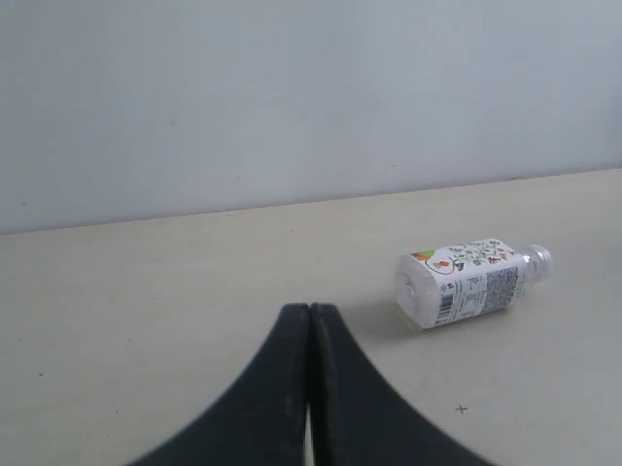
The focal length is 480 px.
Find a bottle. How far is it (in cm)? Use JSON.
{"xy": [465, 281], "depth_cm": 43.5}
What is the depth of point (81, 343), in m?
0.412
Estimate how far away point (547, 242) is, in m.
0.627
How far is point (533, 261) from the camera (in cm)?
47.5
